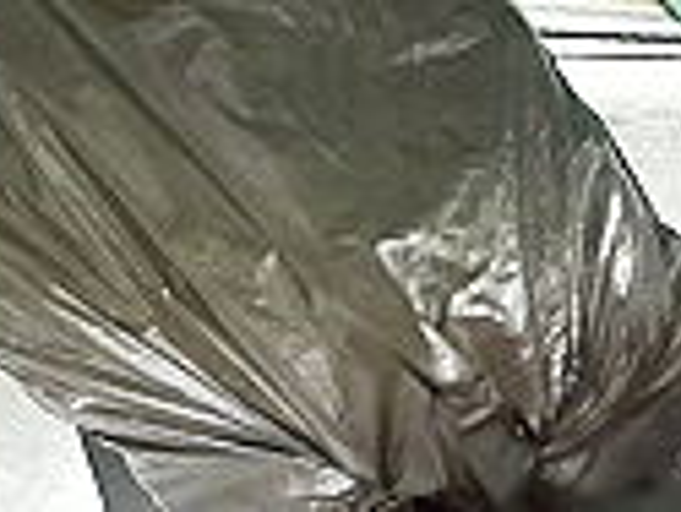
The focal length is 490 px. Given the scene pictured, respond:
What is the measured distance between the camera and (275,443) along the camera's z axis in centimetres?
15.9

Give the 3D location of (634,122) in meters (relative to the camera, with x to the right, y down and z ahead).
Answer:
(0.569, -0.259, 0.917)

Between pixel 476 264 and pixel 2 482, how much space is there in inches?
31.25

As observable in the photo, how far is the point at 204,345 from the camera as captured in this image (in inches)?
6.23

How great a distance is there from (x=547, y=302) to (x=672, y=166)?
0.999m

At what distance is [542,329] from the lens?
0.458ft

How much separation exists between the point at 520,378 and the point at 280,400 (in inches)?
2.84

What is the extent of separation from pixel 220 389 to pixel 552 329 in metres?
0.103

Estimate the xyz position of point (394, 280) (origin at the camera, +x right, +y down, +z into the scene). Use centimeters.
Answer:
(1.6, 0.7, 14.2)

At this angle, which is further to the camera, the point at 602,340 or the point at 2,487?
the point at 2,487

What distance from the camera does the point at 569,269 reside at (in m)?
0.141

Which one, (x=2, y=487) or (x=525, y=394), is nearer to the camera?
(x=525, y=394)

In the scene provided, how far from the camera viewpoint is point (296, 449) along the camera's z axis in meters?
0.157

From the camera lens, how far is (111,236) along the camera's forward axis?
0.544 feet

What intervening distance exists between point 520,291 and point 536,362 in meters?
0.022

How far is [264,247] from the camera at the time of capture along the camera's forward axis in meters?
0.153

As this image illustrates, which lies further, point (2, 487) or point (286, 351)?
point (2, 487)

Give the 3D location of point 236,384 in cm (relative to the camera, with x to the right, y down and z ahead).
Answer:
(-3.2, 4.0, 15.7)

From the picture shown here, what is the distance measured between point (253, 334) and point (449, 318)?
0.195 feet

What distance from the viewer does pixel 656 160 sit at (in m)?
0.921

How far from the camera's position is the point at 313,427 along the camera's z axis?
15.2cm
